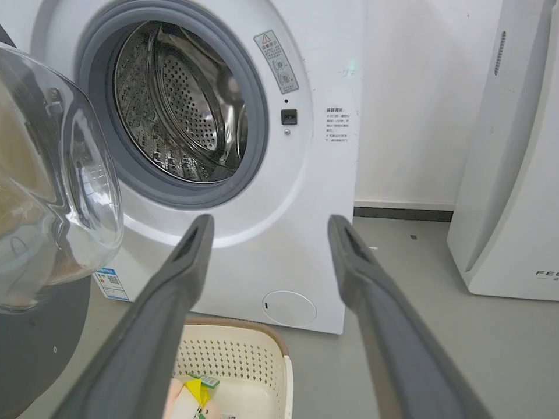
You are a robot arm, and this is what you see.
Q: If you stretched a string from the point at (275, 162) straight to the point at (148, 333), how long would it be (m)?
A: My estimate is 0.402 meters.
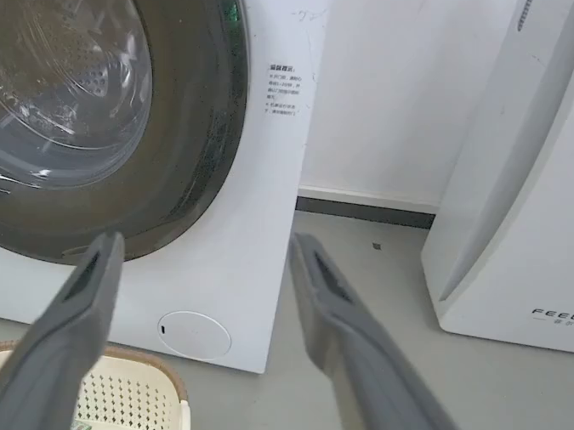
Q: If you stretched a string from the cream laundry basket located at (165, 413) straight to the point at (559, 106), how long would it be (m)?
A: My estimate is 0.619 meters.
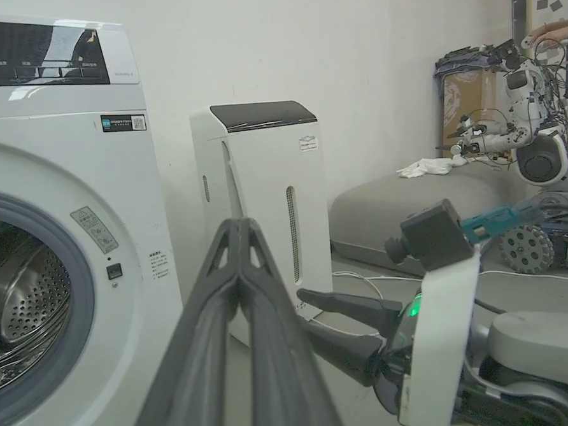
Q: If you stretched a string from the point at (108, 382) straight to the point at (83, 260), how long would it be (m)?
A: My estimate is 0.209 meters.
